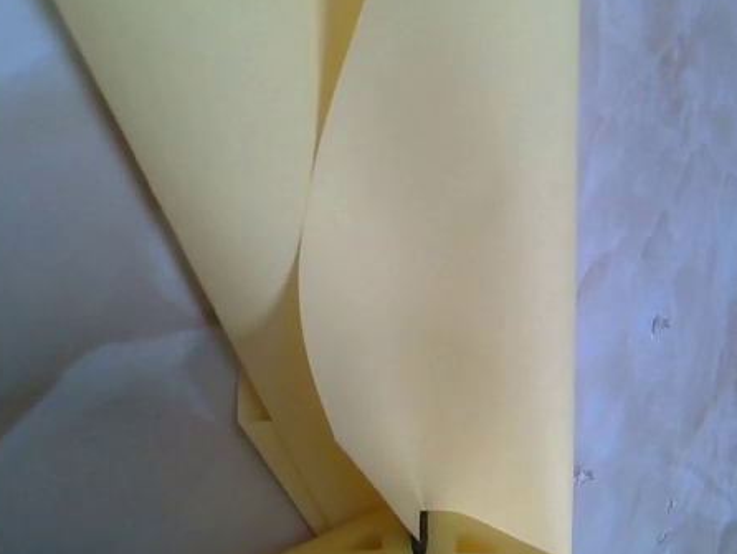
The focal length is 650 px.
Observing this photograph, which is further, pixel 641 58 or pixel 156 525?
pixel 641 58

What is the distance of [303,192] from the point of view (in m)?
0.07

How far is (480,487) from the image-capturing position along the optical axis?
9.4cm

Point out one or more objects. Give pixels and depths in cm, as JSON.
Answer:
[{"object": "folded yellow sheet", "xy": [460, 319], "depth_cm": 8.7}]

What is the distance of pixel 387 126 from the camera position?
77 mm

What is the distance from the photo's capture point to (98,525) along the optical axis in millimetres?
64

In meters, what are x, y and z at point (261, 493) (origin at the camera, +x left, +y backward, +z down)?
(0.013, -0.078, 0.026)

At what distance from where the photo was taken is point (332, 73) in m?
0.07

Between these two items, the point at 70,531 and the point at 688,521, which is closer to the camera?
the point at 70,531

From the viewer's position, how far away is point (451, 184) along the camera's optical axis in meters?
0.08

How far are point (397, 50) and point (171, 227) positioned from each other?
0.03 m

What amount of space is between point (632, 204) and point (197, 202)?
11.6 centimetres

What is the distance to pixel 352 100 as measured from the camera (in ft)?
0.24

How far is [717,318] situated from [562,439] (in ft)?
0.45

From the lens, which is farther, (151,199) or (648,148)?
(648,148)

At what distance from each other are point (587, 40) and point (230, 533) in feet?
0.35

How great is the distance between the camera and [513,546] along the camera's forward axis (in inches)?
3.00

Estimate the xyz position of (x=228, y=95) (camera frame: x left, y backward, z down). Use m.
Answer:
(0.014, -0.065, -0.018)
